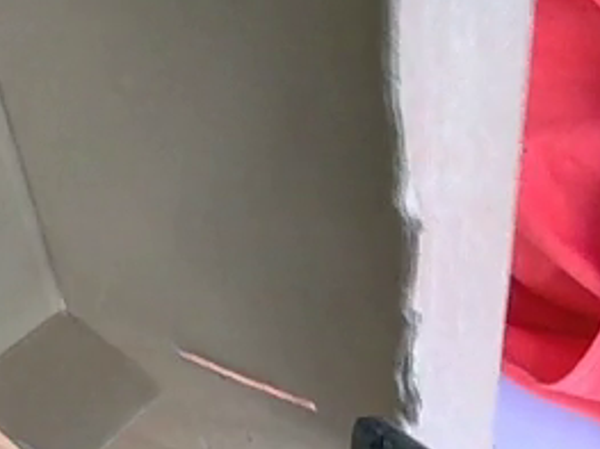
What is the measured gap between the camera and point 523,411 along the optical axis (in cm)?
67.3

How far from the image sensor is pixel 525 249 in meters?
0.577

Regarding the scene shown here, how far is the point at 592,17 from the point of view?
20.16 inches

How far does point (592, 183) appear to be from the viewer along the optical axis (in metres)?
0.532

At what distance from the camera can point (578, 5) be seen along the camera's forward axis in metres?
0.515

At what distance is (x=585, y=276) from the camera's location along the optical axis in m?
0.536
